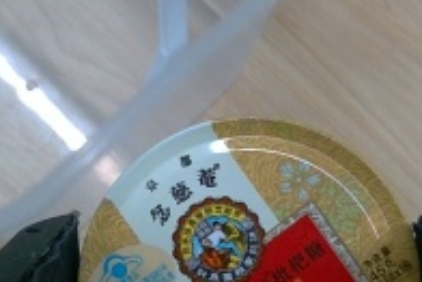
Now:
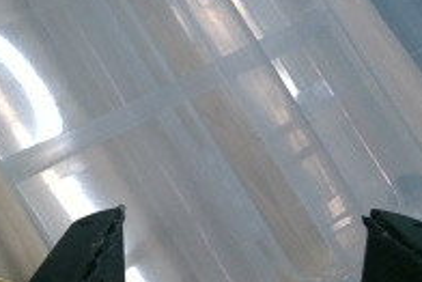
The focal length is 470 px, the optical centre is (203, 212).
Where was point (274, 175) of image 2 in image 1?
out of view
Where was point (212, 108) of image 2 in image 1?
out of view
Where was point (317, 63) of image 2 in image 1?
out of view
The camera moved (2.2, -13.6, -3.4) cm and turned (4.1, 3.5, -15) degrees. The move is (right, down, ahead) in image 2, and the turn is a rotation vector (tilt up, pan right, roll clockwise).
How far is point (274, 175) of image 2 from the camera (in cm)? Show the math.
In image 1: out of view, so can't triangulate
Depth ≈ 34.7 cm
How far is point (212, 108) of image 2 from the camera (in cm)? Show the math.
In image 1: out of view, so can't triangulate
Depth ≈ 34.6 cm
